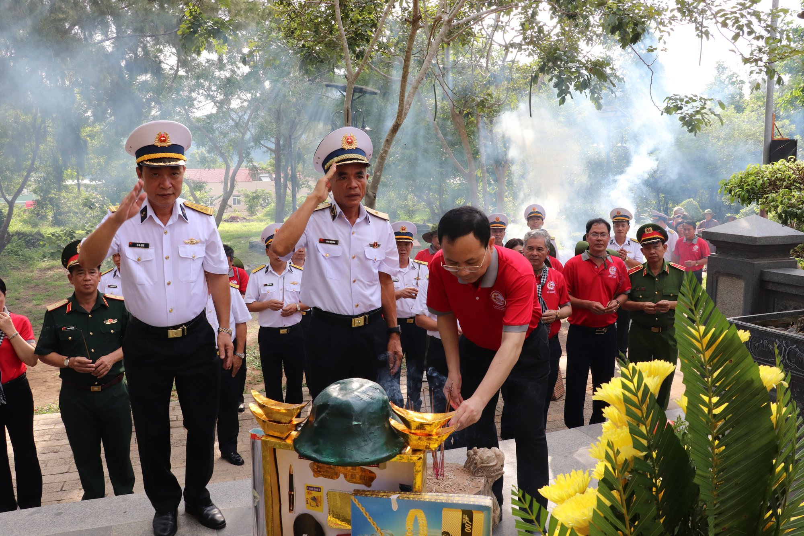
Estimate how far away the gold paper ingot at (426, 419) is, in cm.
146.3
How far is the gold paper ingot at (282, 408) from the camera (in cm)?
150.6
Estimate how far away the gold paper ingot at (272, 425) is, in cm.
150.9
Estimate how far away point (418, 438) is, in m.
1.430
